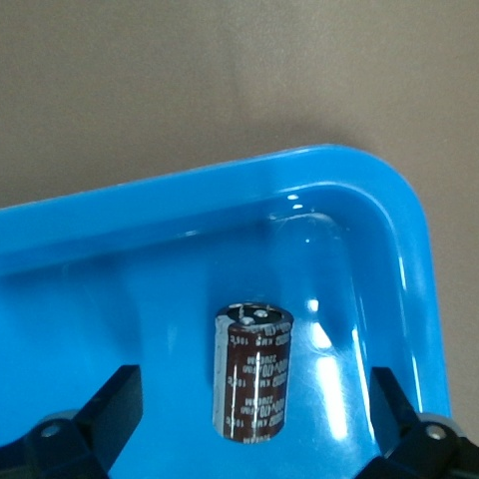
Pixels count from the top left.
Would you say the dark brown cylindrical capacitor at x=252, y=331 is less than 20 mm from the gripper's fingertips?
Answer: no
